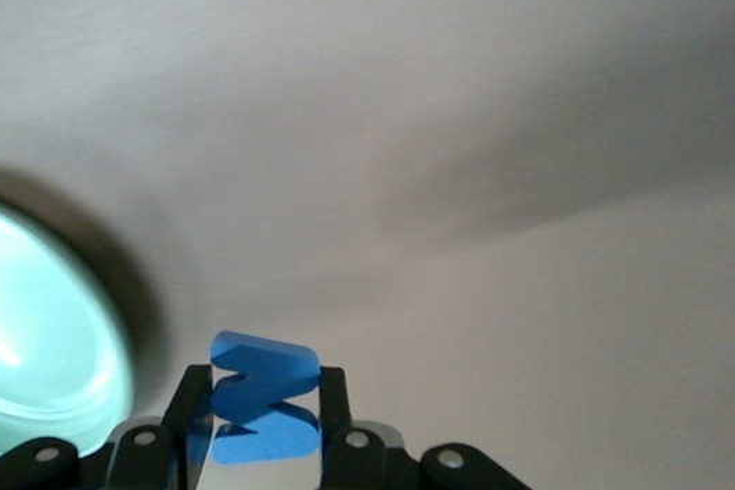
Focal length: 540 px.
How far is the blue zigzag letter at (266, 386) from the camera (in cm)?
14.8
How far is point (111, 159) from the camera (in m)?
0.26
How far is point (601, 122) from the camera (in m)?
0.21
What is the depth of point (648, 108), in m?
0.20
